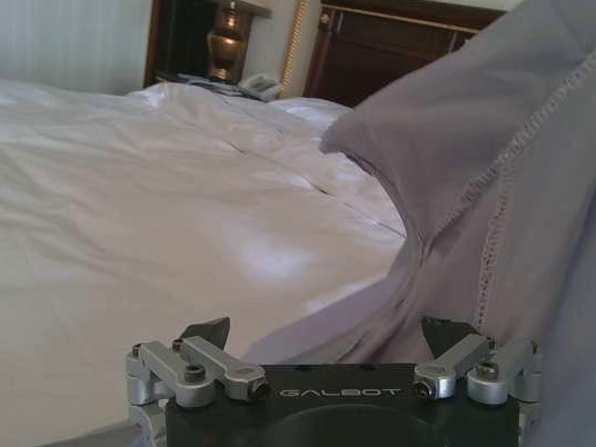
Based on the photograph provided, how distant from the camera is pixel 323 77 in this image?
7.482ft

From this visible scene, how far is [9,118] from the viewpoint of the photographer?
36.12 inches

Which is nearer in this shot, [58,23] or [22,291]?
[22,291]

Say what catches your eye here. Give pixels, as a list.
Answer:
- cloth (524, 210)

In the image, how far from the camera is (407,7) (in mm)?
1900

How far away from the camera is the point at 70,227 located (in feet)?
1.81

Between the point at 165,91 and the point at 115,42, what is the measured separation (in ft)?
7.02

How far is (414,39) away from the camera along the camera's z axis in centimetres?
191.5

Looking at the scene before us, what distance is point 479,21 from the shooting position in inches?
67.12

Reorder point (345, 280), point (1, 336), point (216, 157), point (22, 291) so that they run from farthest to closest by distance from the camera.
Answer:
point (216, 157) > point (345, 280) > point (22, 291) > point (1, 336)

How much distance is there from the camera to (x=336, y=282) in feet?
1.96

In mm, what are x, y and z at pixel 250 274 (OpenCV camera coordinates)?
(-61, 66, 569)

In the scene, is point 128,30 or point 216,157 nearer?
point 216,157

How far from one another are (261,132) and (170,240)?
67.0cm

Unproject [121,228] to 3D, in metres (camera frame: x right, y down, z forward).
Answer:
(-0.237, 0.007, 0.591)

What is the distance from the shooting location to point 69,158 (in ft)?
2.59

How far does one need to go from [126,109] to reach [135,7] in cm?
244.4

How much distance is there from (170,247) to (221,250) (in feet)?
0.22
